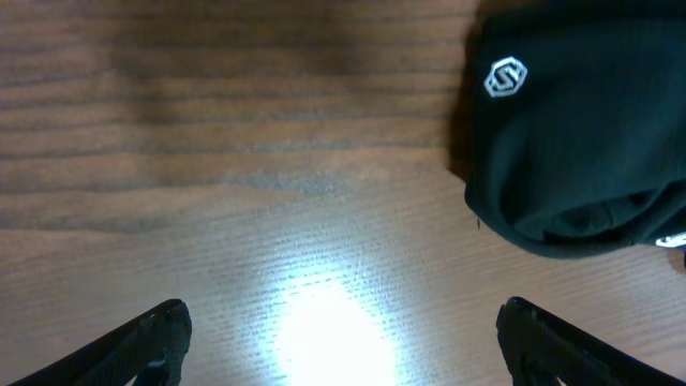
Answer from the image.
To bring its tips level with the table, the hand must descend 85 mm.
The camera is 170 mm above the table.
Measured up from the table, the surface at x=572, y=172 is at 47 mm.
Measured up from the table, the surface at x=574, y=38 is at 33 mm.
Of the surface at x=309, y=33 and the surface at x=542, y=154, the surface at x=542, y=154 is higher.
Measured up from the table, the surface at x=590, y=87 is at 42 mm.
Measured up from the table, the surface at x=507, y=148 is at 27 mm.
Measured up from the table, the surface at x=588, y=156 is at 49 mm.
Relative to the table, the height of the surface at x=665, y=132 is 60 mm.
